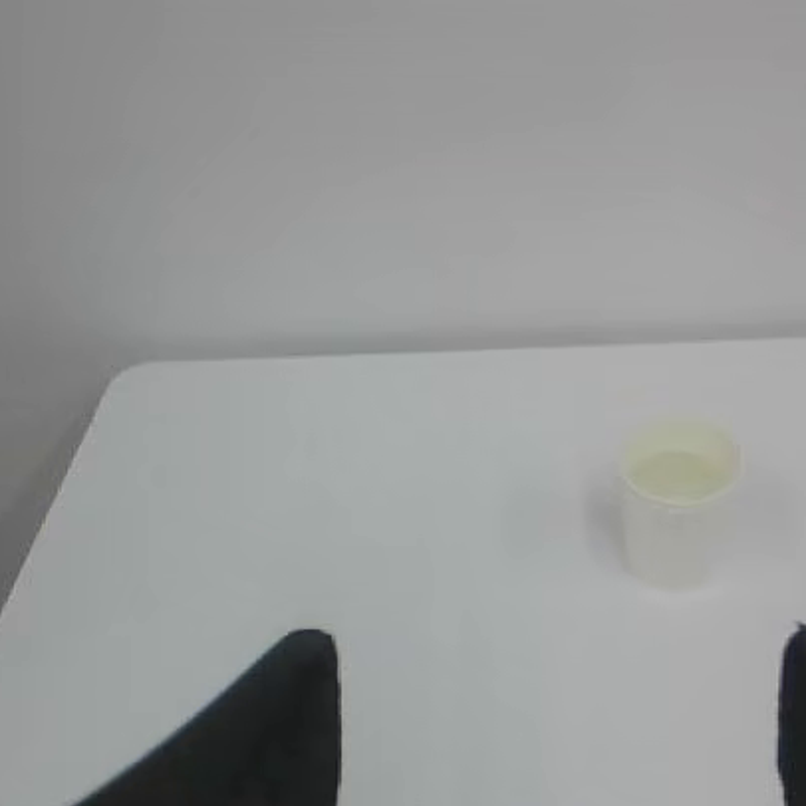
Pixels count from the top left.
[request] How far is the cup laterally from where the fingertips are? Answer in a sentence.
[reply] With respect to the gripper tips, the lateral displacement of the cup is 7.3 cm right.
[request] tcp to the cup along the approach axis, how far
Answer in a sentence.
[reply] Ignoring sideways offset, the cup is ahead of the fingertips along the gripper's pointing direction by 39.9 cm.
